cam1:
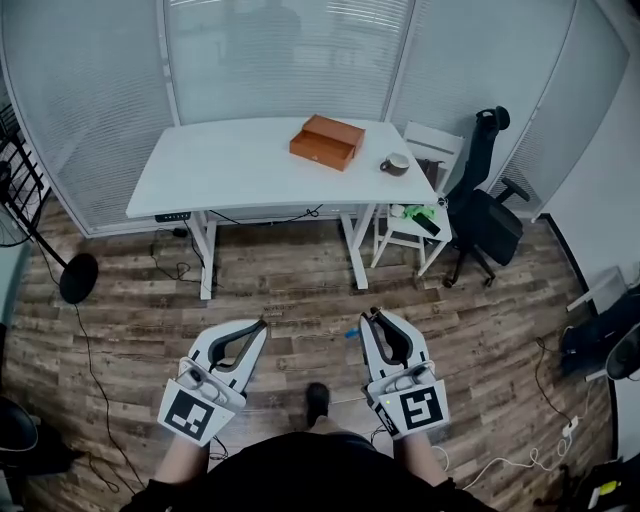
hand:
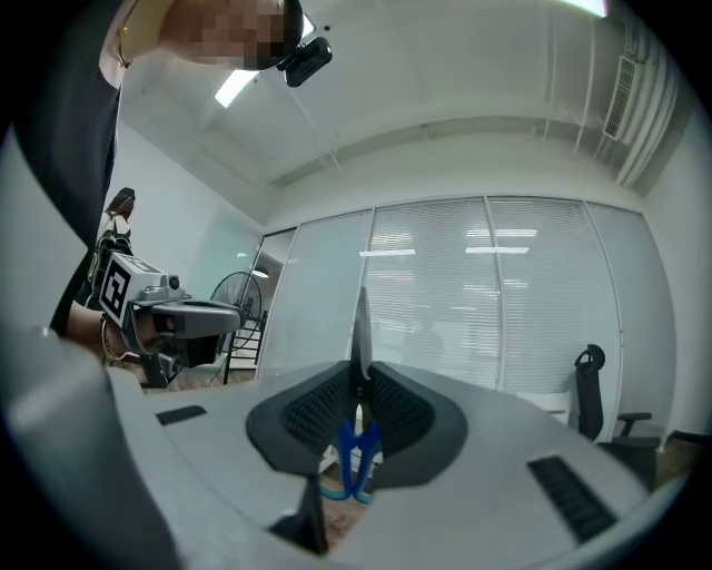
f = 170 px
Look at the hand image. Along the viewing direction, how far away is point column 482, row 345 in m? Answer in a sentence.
It's 0.88 metres away.
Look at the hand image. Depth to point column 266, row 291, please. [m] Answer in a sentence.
I'd say 2.27 metres.
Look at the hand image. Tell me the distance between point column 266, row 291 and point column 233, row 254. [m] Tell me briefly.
~0.72 metres
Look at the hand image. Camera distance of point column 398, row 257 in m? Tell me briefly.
Roughly 1.34 metres.
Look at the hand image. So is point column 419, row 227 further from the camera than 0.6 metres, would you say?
yes
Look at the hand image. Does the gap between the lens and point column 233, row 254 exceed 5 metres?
no
